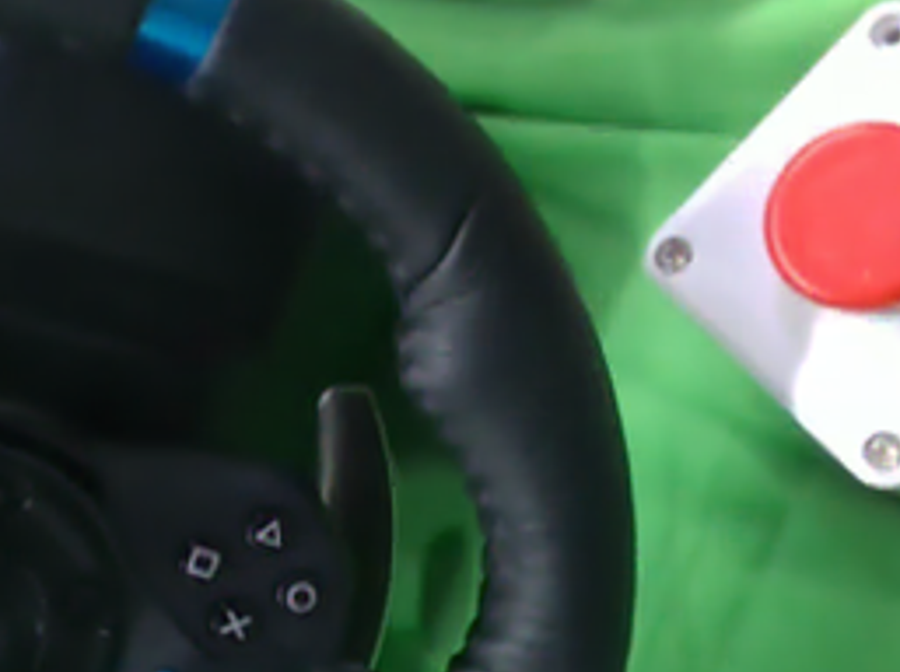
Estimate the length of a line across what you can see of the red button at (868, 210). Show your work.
Real size ≈ 3.4 cm
Endpoints: (868, 124), (868, 313)
Apparent size = 313 − 124 = 189 px
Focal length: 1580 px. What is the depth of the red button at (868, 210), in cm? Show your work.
Distance from the camera = focal length × real size ÷ apparent size = 1580 × 3.4 ÷ 189 = 28.4 cm
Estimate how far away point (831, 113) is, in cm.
31.5
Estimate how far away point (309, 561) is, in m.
0.313
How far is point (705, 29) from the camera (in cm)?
39.3
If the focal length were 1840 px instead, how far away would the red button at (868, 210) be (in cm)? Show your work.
Distance from the camera = focal length × real size ÷ apparent size = 1840 × 3.4 ÷ 189 = 33.1 cm
